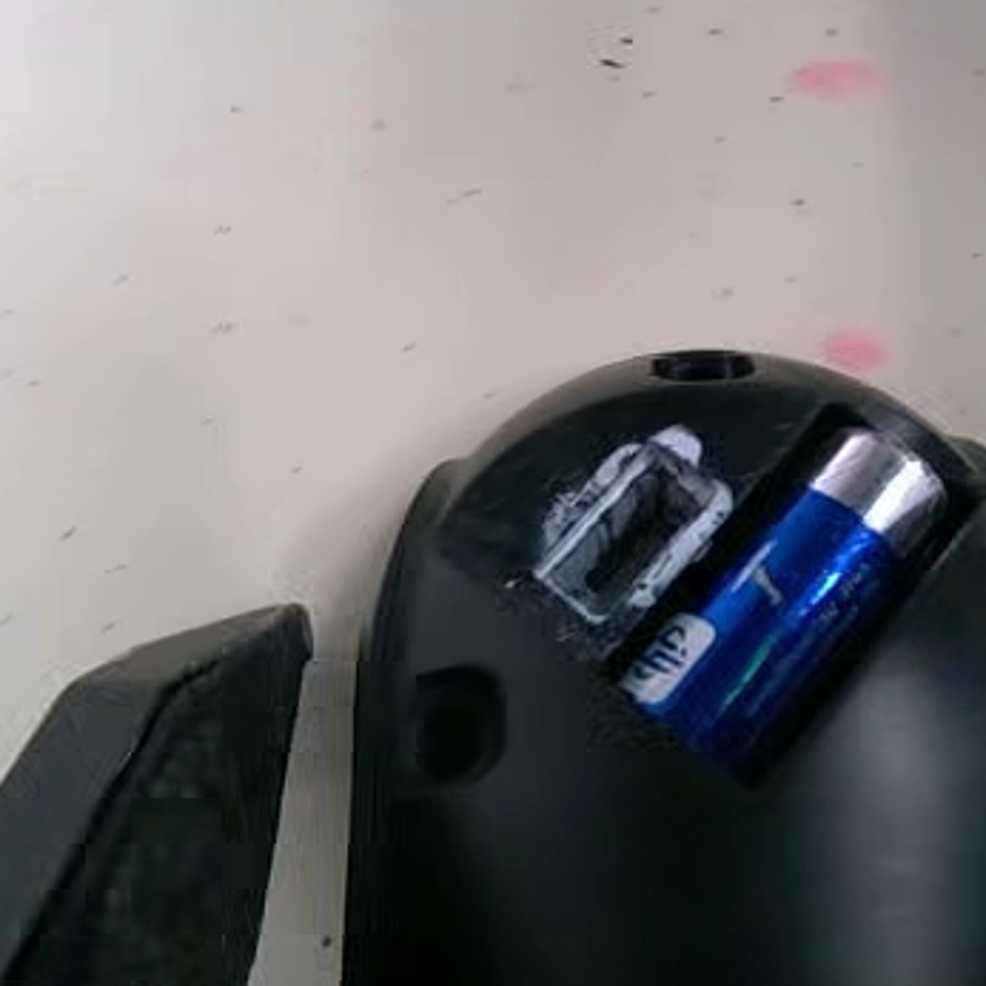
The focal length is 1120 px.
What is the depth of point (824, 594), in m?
0.09
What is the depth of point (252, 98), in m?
0.13
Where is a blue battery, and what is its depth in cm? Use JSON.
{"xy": [730, 665], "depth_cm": 8.4}
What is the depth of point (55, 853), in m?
0.06
